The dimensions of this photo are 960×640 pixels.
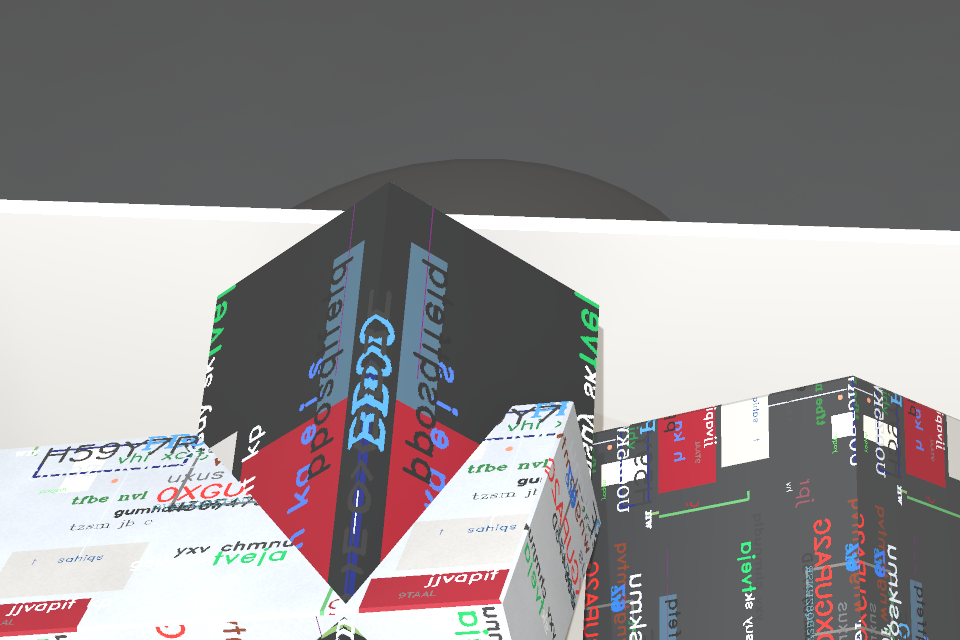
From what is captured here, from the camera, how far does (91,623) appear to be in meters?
0.701

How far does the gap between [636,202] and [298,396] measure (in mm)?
320

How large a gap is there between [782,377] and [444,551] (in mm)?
181

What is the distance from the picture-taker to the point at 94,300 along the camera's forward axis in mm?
861

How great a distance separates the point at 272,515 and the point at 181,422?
0.170 metres

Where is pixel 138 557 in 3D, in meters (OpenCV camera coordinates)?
(-0.084, 0.058, 0.724)

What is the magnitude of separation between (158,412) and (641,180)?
263 millimetres

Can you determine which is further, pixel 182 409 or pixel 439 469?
pixel 182 409

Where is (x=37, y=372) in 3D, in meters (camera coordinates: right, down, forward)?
(-0.132, 0.016, 0.885)

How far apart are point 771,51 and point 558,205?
0.133 metres

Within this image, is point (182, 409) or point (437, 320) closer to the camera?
point (437, 320)

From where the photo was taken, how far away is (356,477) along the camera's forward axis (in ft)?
2.313

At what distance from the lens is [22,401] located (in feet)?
2.938

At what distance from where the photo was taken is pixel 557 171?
1.057 metres

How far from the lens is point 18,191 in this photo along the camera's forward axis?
1.110m

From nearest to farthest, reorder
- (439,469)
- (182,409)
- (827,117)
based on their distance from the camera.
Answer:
(439,469) → (182,409) → (827,117)

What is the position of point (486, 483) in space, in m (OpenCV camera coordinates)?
(0.002, 0.040, 0.720)

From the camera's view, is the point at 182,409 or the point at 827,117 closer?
the point at 182,409

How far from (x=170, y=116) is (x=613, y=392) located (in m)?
0.333

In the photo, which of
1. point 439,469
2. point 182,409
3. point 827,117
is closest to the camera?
point 439,469

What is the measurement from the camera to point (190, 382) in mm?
880

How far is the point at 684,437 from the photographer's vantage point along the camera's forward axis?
75.5 cm

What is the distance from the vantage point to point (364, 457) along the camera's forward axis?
708mm
